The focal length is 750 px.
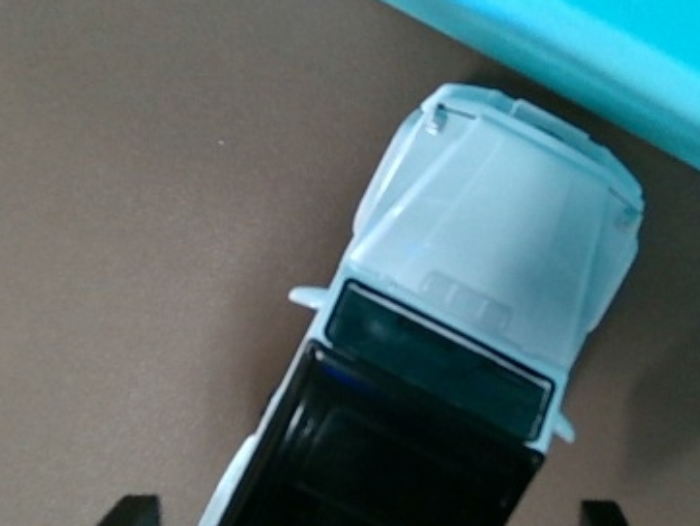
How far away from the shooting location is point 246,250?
6.68 inches

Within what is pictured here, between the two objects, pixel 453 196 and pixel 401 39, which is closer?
pixel 453 196

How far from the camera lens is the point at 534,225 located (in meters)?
0.13

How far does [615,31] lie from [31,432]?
15.6 centimetres

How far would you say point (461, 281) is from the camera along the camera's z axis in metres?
0.13

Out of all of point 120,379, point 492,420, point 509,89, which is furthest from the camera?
point 120,379

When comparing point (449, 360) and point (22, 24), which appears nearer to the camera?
point (449, 360)

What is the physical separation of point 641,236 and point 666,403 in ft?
0.12

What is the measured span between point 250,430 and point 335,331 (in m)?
0.06

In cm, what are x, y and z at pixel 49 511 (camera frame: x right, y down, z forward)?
(-7.1, 5.9, 18.6)

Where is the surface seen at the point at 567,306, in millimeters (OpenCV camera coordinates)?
(37, 7, 125)

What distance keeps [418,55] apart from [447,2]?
0.04 meters

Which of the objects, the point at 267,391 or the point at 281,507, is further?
the point at 267,391

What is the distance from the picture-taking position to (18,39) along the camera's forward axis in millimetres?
170

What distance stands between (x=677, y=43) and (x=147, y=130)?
11.6 cm

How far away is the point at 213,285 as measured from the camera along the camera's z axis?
0.17 metres

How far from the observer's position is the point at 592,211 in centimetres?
12.7

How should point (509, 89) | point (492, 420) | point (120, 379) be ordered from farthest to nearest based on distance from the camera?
1. point (120, 379)
2. point (509, 89)
3. point (492, 420)

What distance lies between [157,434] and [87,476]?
2.0 centimetres

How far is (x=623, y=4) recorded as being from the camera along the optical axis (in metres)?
0.15

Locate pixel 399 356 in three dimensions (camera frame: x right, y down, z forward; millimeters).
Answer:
(8, 15, 122)

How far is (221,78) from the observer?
165 mm

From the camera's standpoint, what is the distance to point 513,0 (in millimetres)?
103
